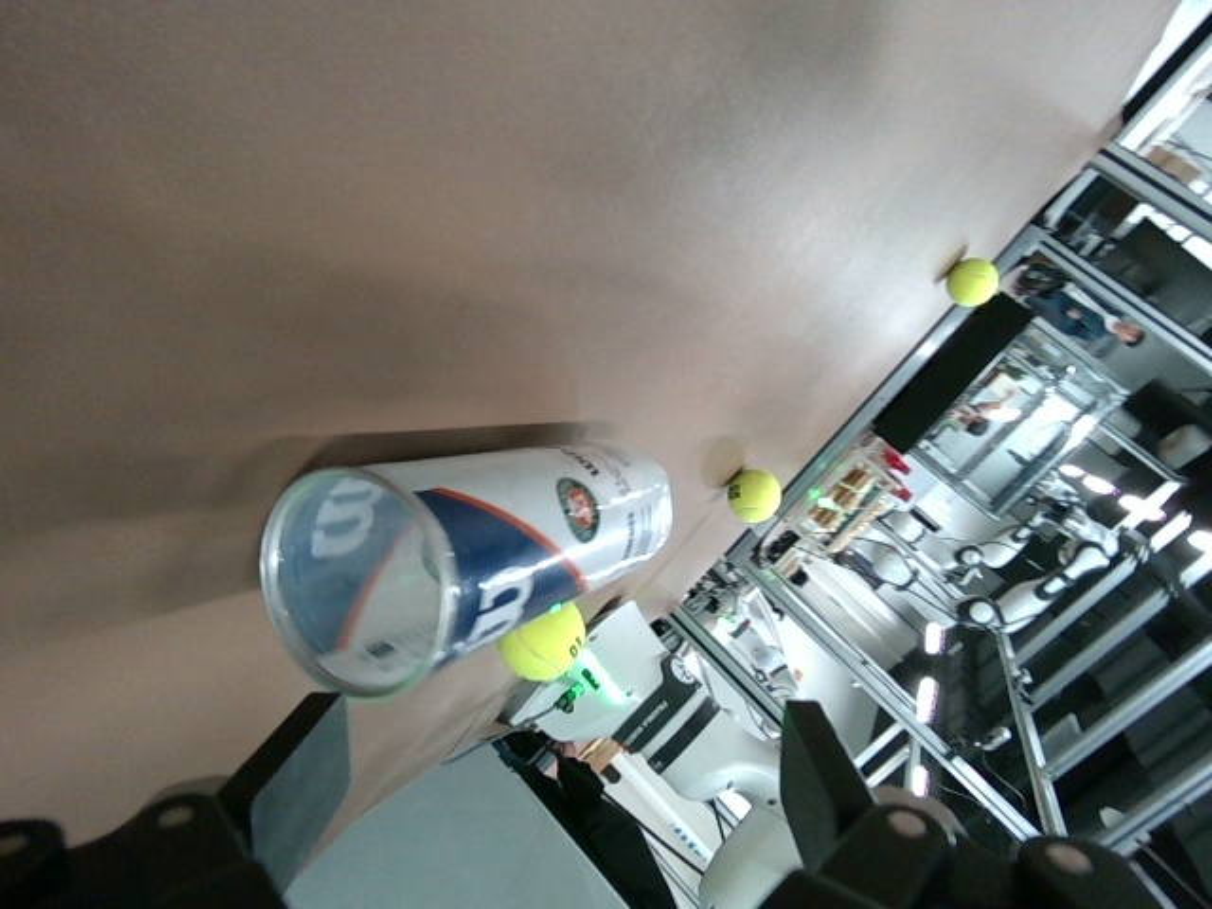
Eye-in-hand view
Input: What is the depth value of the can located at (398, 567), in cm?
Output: 24.9 cm
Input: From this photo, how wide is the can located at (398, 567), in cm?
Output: 6.9 cm
